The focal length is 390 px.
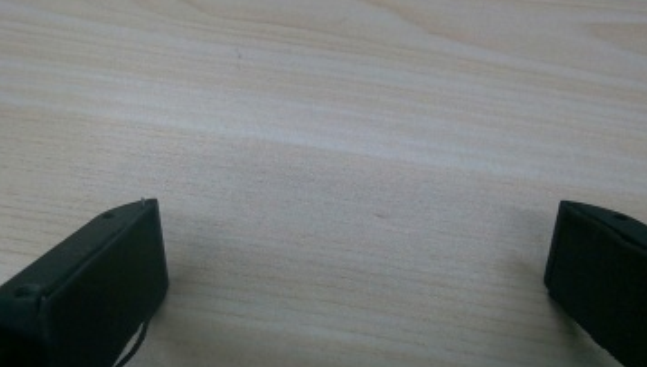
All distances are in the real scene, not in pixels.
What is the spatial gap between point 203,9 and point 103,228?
10.3 cm

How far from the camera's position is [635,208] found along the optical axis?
0.11 m

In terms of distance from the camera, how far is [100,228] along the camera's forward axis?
0.07m

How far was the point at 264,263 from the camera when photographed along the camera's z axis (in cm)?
10.0

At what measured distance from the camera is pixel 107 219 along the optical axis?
71 millimetres

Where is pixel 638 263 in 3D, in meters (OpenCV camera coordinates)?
(0.052, 0.013, 0.065)

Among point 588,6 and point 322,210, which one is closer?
point 322,210

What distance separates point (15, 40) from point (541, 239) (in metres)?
0.18

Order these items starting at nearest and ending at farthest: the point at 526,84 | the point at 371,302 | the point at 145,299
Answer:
the point at 145,299, the point at 371,302, the point at 526,84

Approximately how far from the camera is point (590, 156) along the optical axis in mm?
116

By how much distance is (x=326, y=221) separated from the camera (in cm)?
10.6

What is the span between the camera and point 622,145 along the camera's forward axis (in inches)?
4.64

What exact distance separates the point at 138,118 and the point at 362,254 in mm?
79

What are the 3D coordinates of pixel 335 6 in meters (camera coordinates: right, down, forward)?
(0.004, -0.065, 0.143)

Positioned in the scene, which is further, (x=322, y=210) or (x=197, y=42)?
(x=197, y=42)

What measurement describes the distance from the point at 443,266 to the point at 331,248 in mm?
29

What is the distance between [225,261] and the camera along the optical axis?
0.10 meters

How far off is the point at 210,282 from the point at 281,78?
0.07 metres

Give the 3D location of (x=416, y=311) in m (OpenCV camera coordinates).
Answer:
(0.023, 0.031, 0.096)

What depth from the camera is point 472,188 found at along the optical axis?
0.11m

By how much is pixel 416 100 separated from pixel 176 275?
0.285 ft

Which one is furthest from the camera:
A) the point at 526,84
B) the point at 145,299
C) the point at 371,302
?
the point at 526,84

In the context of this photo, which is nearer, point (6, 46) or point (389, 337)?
point (389, 337)
